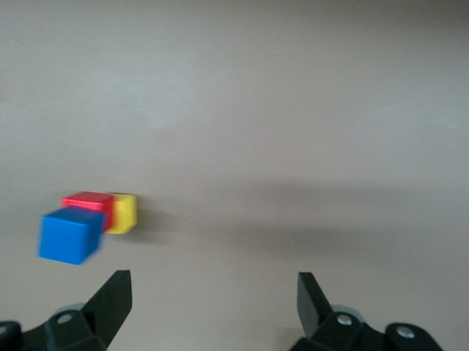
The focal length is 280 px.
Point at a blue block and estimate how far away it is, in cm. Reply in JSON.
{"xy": [72, 229], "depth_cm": 30.0}
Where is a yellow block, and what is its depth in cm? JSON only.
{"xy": [124, 221], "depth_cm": 40.3}
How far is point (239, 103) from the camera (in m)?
0.430
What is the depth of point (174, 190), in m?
0.448
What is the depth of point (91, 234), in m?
0.316
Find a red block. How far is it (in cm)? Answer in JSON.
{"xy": [98, 201], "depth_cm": 35.3}
